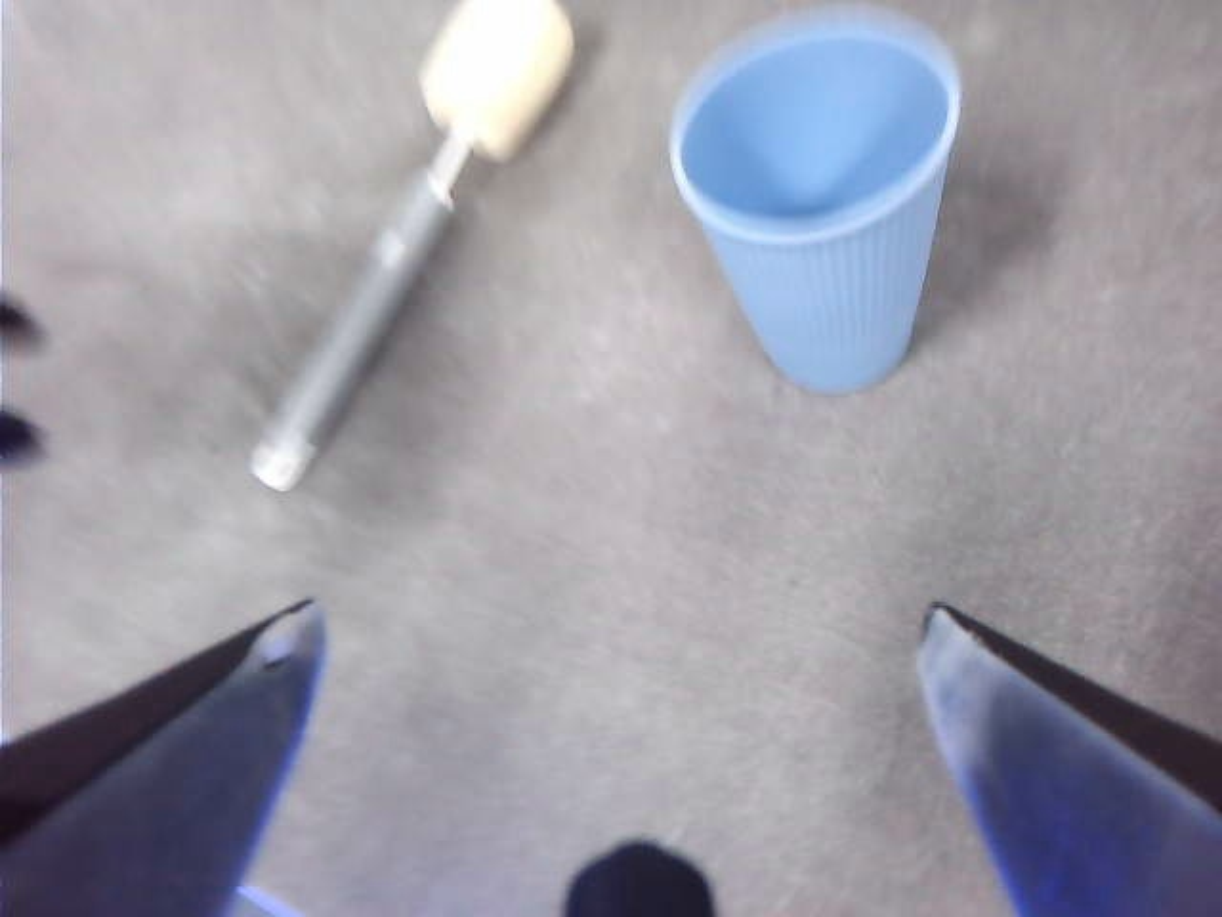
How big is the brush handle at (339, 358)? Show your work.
Real span ≈ 17.0 cm
Edge pixels: (266, 481), (446, 182)
Apparent span = √((446 - 266)² + (481 - 182)²) = 349 px
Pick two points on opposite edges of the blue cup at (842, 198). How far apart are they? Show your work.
Real span ≈ 8.0 cm
Edge pixels: (672, 163), (936, 218)
Apparent span = √((936 - 672)² + (218 - 163)²) = 270 px
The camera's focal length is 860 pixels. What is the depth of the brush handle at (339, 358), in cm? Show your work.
Depth = focal length · real span / apparent span = 860 · 17.0 / 349 = 41.9 cm
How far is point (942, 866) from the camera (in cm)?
25.6
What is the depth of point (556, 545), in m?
0.338
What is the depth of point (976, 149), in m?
0.363
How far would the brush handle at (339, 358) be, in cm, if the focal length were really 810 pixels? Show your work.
Depth = focal length · real span / apparent span = 810 · 17.0 / 349 = 39.5 cm
